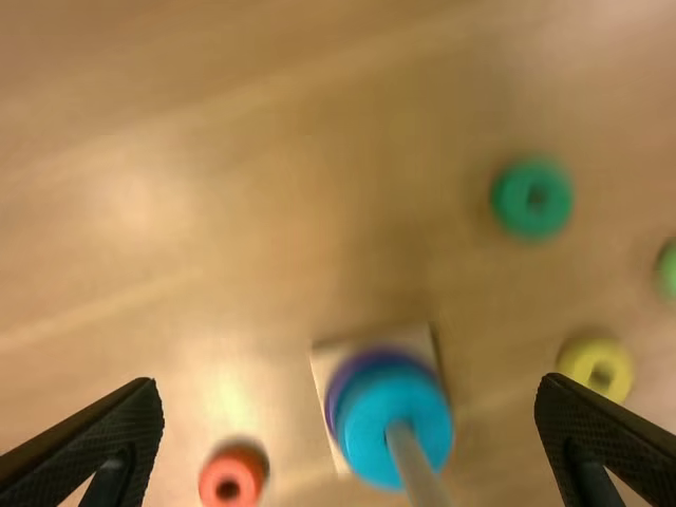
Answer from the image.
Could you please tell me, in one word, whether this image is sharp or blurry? Blurry
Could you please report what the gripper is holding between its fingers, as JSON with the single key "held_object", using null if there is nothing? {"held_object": null}
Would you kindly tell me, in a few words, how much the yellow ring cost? Can't tell from the photo.
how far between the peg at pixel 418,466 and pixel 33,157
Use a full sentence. Going straight from the peg at pixel 418,466 to pixel 33,157 covers 26.4 cm.
